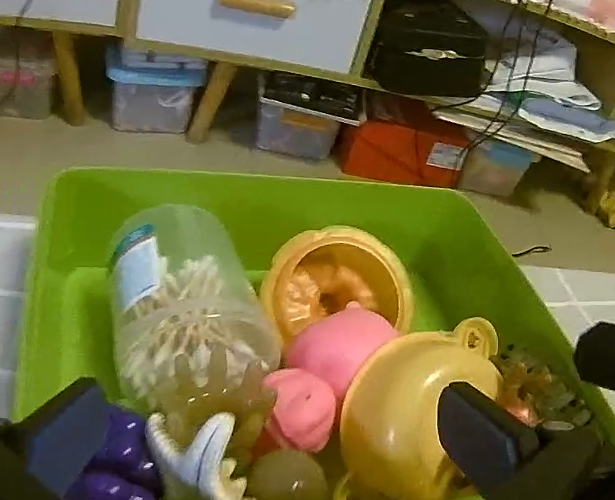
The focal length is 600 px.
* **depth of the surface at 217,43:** 91 cm
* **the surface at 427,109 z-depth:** 106 cm
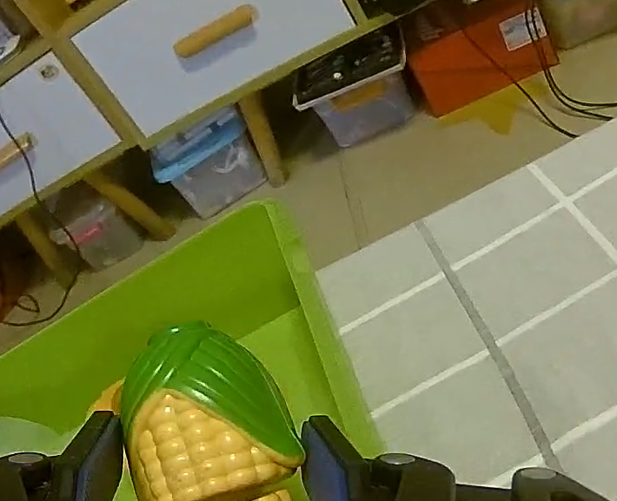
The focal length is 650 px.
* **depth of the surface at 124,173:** 106 cm
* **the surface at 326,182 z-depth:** 101 cm
